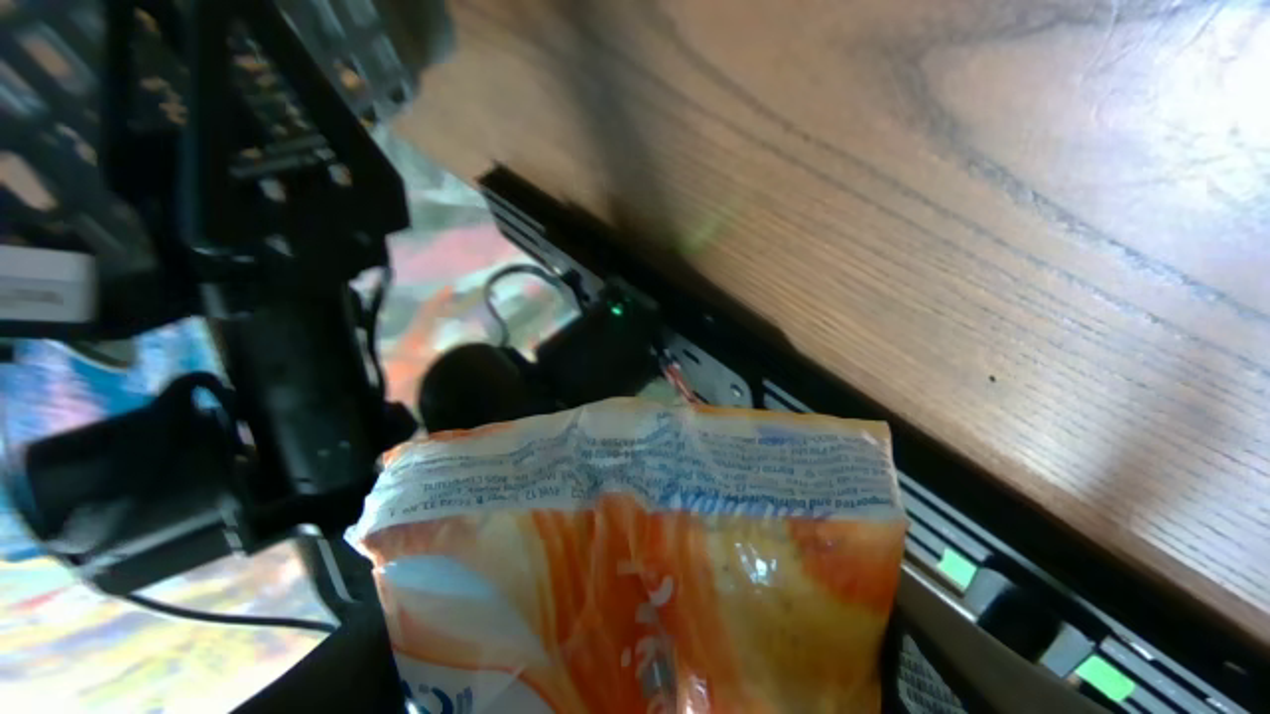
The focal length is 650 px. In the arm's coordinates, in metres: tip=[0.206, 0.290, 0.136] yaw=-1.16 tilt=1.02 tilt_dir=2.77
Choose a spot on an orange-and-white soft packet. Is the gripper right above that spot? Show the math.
Orange-and-white soft packet: pixel (632, 548)
Going straight down, the gripper lands at: (1146, 123)
Offset right in the image ≈ 0.001 m
Offset up in the image ≈ 0.031 m, after correcting for the viewing angle (in raw pixels, the point is below the landing spot)
Image right, in the arm's axes = (cos(yaw), sin(yaw)) = (cos(-1.16), sin(-1.16)) = (0.399, -0.917)
Image up, in the arm's axes = (-sin(yaw), cos(yaw)) = (0.917, 0.399)
Move = offset right × image right + offset up × image up = 0.001 × (0.399, -0.917) + 0.031 × (0.917, 0.399) = (0.029, 0.011) m
Target = tip + move = (0.206, 0.290) + (0.029, 0.011) = (0.235, 0.301) m
Distance to move = √(0.029² + 0.011²) = 0.031 m
Lined up (within 0.02 m)? 0.031 ≥ 0.02, so no
